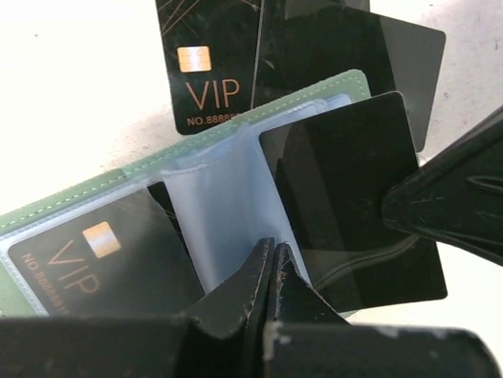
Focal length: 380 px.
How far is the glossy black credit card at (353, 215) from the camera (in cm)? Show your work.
Real size ~ 7.8 cm
Endpoints: (329, 112), (374, 305)
Apparent size = sqrt((374 - 329)**2 + (305 - 112)**2) = 198 px
Distance = focal length * real size / apparent size = 380 * 7.8 / 198 = 15.0 cm
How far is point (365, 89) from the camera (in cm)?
15.5
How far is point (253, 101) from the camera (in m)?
0.14
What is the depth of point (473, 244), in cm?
11.8
